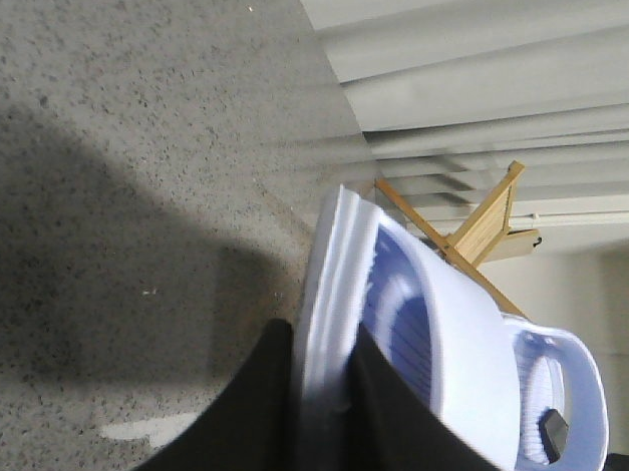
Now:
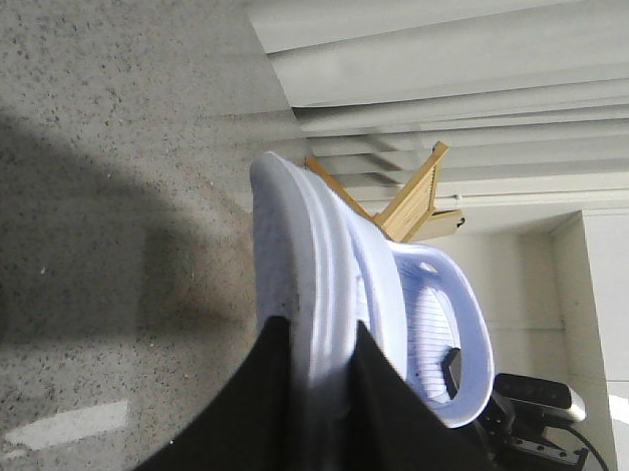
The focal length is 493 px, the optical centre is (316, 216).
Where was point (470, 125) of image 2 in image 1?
[548, 144]
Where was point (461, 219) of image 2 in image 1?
[538, 239]
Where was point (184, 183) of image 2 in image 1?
[268, 209]
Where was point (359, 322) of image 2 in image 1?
moved
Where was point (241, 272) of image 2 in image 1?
hidden
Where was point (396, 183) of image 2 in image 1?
[468, 203]
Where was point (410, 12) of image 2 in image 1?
[484, 36]
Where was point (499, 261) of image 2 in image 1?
[581, 284]
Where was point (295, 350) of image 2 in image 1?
moved
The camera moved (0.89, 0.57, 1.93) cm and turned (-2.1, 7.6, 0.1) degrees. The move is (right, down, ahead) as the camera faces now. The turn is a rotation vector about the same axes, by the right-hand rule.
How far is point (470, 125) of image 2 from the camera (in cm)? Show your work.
Same point in image 1: (548, 144)
Lens distortion: small
Corrected for the turn = (548, 144) rotated by (2.1, -7.6, -0.1) degrees = (473, 129)
Disparity in y = 129 − 125 = 4 px, too small to triangulate
Depth ≈ 97.8 cm
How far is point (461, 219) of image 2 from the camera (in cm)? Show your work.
Same point in image 1: (538, 239)
Lens distortion: small
Corrected for the turn = (538, 239) rotated by (2.1, -7.6, -0.1) degrees = (463, 220)
Disparity in x = 463 − 461 = 2 px, too small to triangulate
Depth ≈ 161.8 cm
